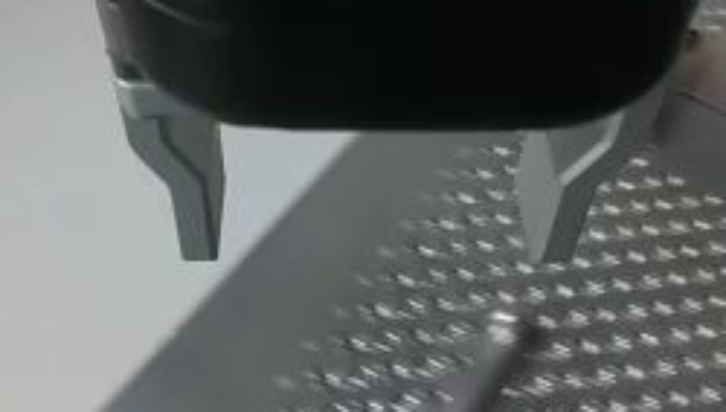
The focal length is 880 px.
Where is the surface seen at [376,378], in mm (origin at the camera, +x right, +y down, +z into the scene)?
(5, 69, 353)

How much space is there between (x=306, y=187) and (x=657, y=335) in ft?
0.551

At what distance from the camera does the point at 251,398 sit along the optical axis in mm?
337

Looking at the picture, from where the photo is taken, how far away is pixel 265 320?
360 mm

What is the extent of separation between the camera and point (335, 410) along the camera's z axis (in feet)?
1.122

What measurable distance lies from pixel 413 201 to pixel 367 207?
2.3cm

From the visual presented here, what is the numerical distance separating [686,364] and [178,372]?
0.215 m

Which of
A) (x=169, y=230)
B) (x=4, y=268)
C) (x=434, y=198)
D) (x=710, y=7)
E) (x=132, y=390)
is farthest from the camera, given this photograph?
(x=710, y=7)

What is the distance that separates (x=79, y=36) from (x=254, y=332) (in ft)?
0.642

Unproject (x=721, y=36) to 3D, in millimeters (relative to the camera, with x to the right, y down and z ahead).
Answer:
(215, -102, 544)

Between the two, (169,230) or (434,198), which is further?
(434,198)

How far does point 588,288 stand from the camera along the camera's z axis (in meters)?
0.405

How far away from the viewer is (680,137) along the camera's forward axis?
47.8 centimetres

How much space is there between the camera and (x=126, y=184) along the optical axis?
39.1 cm

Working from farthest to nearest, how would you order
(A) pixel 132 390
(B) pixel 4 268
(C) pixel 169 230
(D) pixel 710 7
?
(D) pixel 710 7
(C) pixel 169 230
(B) pixel 4 268
(A) pixel 132 390

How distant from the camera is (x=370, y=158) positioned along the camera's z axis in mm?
428

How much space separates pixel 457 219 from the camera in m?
0.414

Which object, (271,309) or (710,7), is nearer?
(271,309)

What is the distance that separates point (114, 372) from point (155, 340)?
0.020 m

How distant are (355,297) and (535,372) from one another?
3.15 inches

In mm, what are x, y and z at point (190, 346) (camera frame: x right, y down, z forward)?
(-68, 56, 346)

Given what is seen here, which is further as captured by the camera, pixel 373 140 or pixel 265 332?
pixel 373 140

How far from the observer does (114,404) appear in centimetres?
32.5
